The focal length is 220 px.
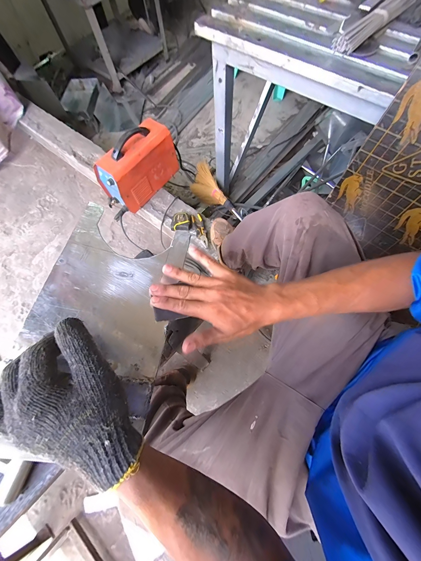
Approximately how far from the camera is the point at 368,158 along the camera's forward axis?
0.54 m

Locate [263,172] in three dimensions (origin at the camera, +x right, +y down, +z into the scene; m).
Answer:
(0.314, -0.642, 1.285)

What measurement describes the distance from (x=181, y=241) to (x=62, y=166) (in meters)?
1.31

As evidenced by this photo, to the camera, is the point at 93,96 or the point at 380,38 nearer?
the point at 380,38

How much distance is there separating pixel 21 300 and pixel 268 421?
1.17 meters

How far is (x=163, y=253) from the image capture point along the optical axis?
1.204ft

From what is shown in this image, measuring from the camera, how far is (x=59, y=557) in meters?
0.74

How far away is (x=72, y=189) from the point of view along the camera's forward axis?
119.8 cm

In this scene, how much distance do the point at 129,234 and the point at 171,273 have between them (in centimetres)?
86.4

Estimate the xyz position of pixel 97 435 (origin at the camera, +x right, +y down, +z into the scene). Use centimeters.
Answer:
(-10.0, 13.8, 19.3)

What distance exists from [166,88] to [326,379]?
7.897ft

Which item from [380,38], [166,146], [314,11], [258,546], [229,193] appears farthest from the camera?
[229,193]

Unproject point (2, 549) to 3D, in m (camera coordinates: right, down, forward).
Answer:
(-0.605, 0.781, 0.630)

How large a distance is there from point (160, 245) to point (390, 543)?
102.0 centimetres

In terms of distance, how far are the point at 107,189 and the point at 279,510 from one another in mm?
1122

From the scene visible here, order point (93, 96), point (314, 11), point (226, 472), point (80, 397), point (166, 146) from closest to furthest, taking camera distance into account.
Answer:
point (80, 397)
point (226, 472)
point (314, 11)
point (166, 146)
point (93, 96)

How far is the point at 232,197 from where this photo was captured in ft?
4.05

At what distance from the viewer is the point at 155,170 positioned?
93.4 centimetres

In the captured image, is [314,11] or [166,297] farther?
[314,11]

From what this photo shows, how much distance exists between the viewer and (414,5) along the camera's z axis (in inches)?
21.03

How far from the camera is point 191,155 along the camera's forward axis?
62.88 inches

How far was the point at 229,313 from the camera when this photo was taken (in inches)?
11.80

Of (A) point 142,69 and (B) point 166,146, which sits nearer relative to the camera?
(B) point 166,146
